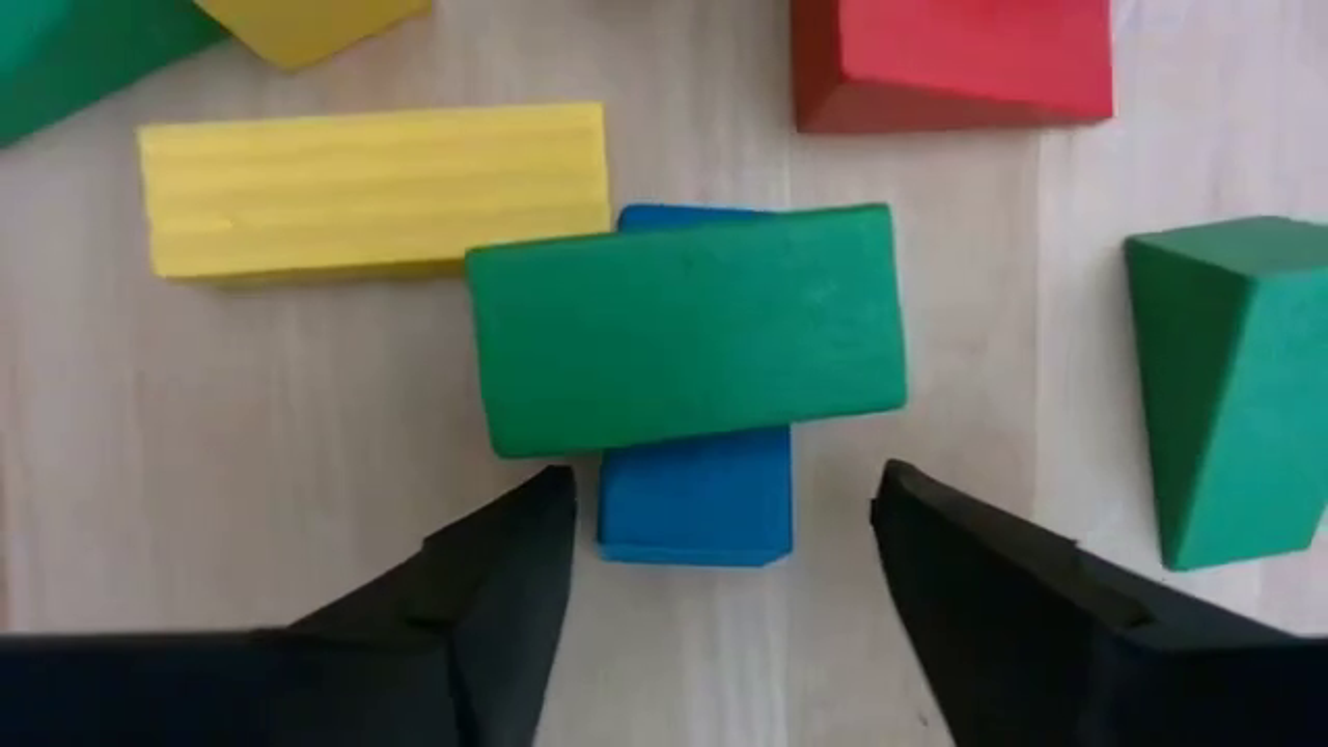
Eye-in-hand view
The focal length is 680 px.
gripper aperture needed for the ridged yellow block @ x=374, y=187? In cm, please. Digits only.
2.5
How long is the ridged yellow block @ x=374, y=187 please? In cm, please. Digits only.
7.1
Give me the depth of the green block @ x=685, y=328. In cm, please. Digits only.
9.4
